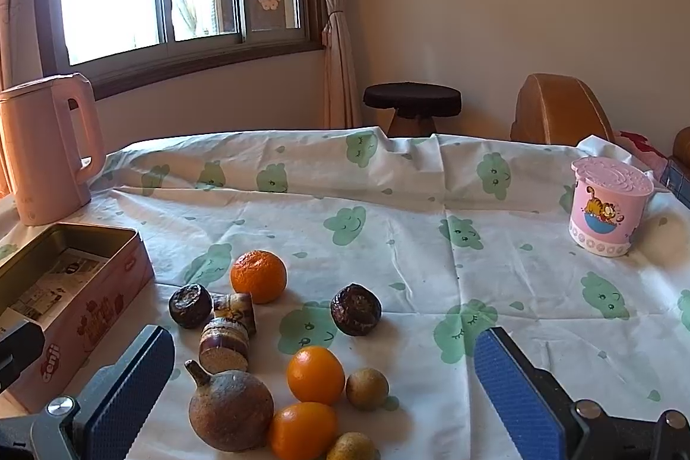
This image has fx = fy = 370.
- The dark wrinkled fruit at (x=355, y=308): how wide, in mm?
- The dark wrinkled fruit at (x=355, y=308): about 36 millimeters.
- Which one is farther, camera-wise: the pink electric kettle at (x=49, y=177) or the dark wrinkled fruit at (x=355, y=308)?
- The pink electric kettle, by depth.
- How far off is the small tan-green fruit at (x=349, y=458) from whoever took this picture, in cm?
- It's 16 centimeters away.
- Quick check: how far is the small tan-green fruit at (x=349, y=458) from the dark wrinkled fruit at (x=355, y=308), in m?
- The distance is about 0.12 meters.
